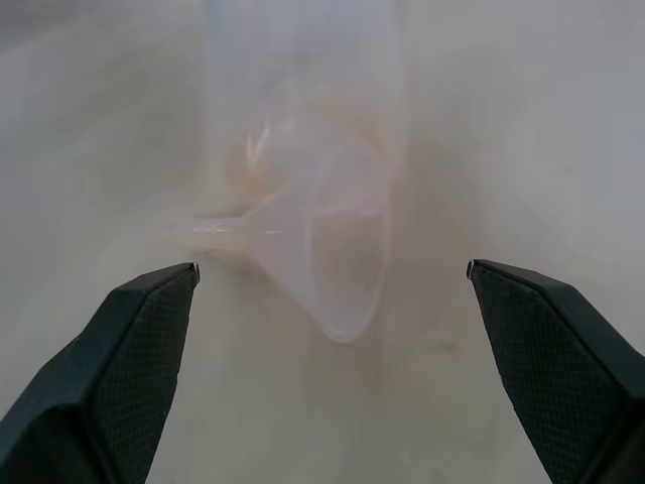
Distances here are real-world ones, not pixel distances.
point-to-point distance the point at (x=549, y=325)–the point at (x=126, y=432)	0.074m
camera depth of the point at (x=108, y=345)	0.062m
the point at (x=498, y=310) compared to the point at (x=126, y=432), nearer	the point at (x=126, y=432)
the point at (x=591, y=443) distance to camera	0.061m
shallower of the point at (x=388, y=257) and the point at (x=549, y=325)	the point at (x=549, y=325)
